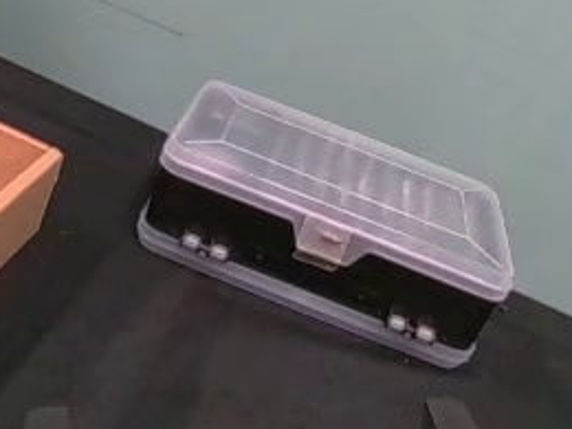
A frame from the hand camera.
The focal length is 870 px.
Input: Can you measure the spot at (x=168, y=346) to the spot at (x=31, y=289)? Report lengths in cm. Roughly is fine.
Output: 6
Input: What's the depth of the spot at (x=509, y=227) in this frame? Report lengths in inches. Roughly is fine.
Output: 29
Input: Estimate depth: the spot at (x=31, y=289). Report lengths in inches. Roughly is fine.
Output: 13
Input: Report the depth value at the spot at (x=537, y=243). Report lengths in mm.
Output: 741
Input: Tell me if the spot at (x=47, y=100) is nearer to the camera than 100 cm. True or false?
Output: True
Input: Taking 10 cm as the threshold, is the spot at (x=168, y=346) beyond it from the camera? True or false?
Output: True
